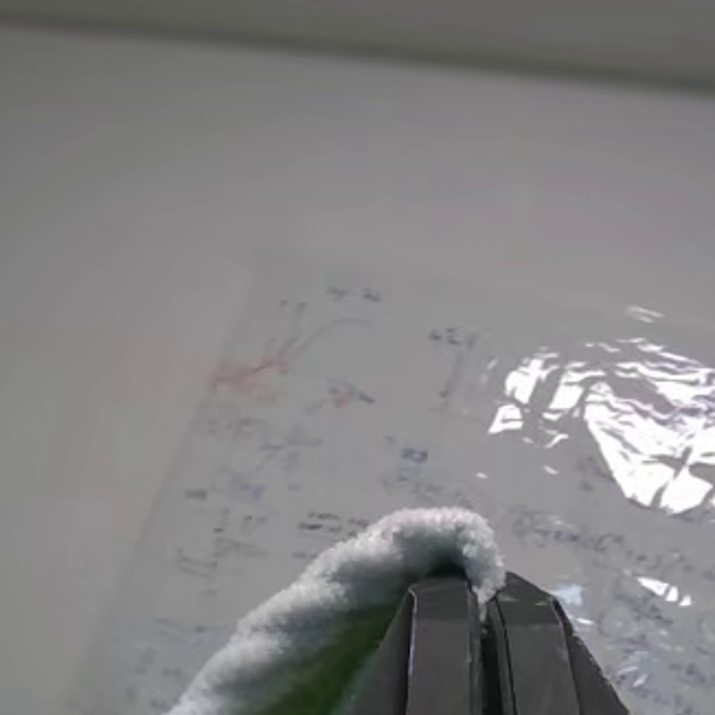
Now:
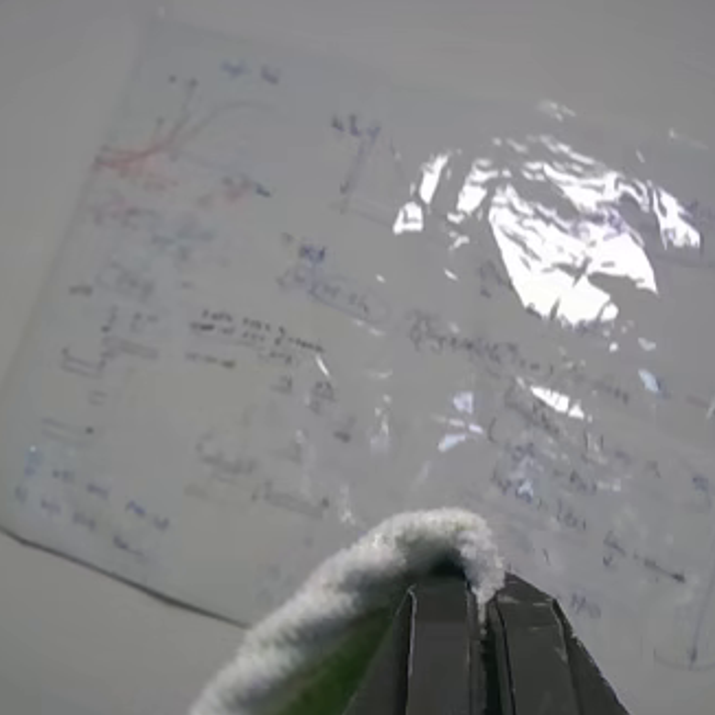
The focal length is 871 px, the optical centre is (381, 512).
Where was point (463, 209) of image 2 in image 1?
[560, 408]
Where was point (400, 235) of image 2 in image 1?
[499, 434]
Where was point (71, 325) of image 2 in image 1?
[185, 528]
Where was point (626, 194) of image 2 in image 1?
out of view
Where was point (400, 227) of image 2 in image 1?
[498, 426]
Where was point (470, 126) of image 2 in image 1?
[562, 331]
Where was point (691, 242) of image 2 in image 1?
out of view
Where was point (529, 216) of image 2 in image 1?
[626, 411]
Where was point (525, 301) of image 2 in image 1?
[627, 493]
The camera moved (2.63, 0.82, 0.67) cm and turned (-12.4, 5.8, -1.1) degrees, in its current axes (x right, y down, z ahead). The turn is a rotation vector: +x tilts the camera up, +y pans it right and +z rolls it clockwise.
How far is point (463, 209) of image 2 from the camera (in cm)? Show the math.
Match in image 1: (560, 408)
Lens distortion: small
With the camera's turn undone = (560, 408) rotated by (12.4, -5.8, 1.1) degrees = (480, 215)
Disparity in x = 480 − 463 = 17 px
Pixels from centre = 480 − 381 = 99 px
Depth = (focal length × move right − pixels from centre × move ahead) / disparity = (871 × 2.63 − 99 × 0.67) / 17 = (2290.73 − 66.33) / 17 = 2224.4 / 17 = 130.8 cm
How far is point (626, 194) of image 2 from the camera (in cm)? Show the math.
Match in image 1: out of view, so can't triangulate
Depth ≈ 128.6 cm
